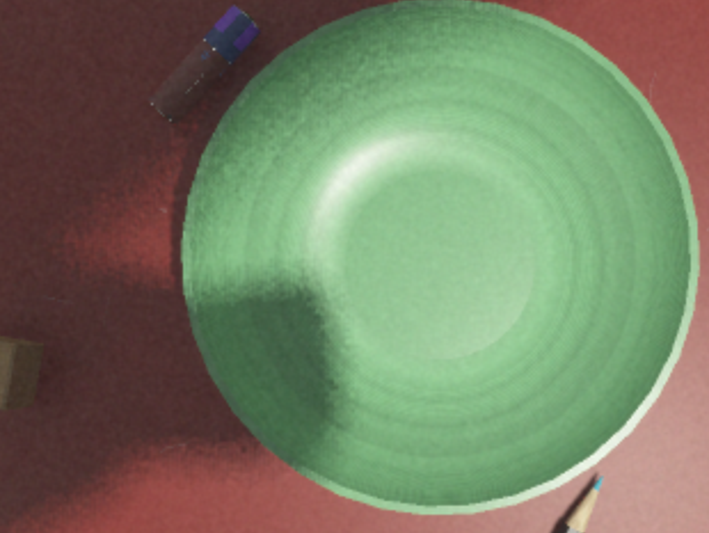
In this image, the depth of the bowl @ (440, 257) is roughly 14 inches.
Of the pair the point at (591, 426) and the point at (138, 293), the one farther out is the point at (138, 293).
The range from the camera to the battery @ (204, 65) is 14 inches.
The estimated distance from the bowl @ (440, 257) to the battery @ (204, 65) is 5 inches.
